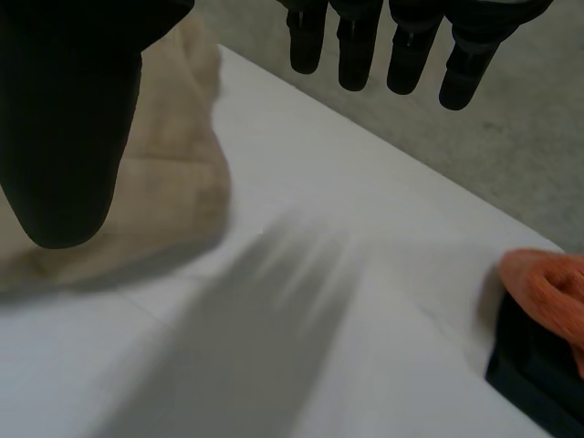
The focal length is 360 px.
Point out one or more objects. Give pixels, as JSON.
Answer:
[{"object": "garment", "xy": [174, 196]}, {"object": "dark container", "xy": [538, 370]}]

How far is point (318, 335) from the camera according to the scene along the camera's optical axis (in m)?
0.26

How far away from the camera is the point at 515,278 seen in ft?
1.11

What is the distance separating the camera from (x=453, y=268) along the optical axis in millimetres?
400

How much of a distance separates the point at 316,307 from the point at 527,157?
1.671 ft

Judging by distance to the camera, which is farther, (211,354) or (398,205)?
(398,205)

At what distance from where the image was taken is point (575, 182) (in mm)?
571

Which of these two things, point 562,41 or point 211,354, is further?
point 562,41

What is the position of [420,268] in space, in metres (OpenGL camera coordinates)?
(0.136, -0.055, -0.372)

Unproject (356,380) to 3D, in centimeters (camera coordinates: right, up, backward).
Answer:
(4.6, -11.2, -24.3)

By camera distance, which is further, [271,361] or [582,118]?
[582,118]

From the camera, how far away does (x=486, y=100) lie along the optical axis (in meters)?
0.57

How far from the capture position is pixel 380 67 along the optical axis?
61.5 cm

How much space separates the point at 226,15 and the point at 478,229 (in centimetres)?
58.5

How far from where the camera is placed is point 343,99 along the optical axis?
2.180 feet

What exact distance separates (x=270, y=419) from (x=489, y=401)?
18.2 centimetres

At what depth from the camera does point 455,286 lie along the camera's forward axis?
373 millimetres

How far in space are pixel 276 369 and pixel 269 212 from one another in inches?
6.01
